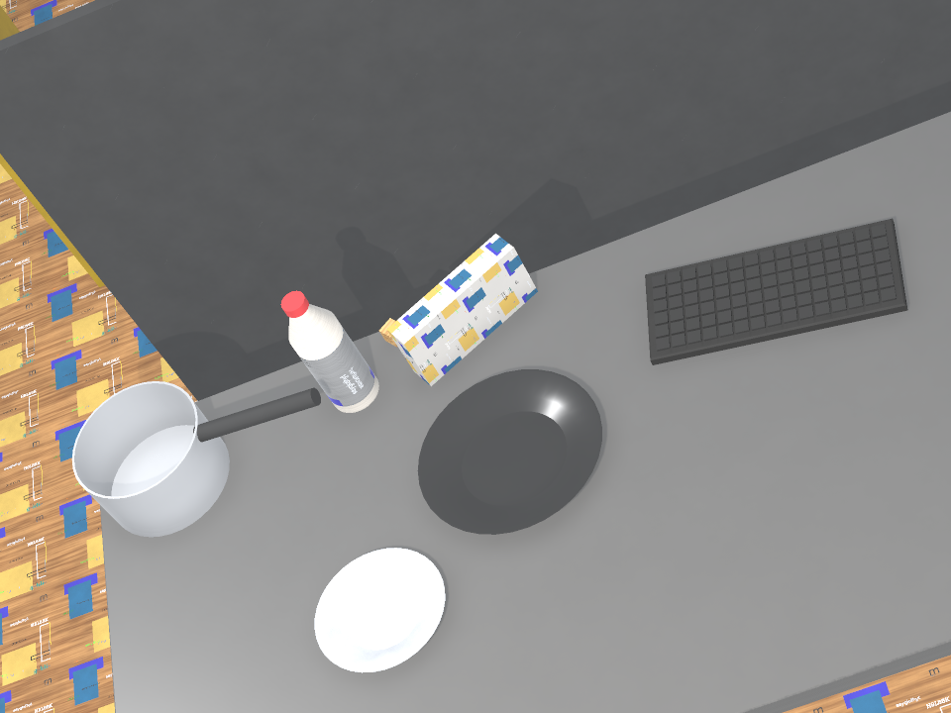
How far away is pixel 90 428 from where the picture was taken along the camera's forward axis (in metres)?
2.65

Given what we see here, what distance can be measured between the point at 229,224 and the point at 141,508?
578 mm

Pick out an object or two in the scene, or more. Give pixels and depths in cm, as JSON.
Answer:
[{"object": "bottle", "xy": [329, 355], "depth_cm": 253.5}, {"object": "plate", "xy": [379, 610], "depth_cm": 243.0}]

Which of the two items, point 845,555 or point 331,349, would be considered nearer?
point 845,555

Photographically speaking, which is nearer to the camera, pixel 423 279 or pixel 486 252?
pixel 486 252

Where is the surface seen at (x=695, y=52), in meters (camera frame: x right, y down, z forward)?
(0.301, -0.415, 2.914)

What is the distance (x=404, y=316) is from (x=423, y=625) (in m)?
0.39

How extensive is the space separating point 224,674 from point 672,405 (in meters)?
0.60

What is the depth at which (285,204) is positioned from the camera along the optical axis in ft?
9.83

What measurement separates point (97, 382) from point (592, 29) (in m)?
1.45

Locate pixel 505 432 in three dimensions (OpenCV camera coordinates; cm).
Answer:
(3.6, 8.9, 251.6)

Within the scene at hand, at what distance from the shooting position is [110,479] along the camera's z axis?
8.807ft

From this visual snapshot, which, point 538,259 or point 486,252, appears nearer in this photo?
point 486,252

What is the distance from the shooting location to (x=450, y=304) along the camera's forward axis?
2547 mm

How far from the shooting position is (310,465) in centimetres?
259.7

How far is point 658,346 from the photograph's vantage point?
2494mm

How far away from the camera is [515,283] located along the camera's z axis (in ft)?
8.52

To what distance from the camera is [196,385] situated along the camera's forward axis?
3250 mm
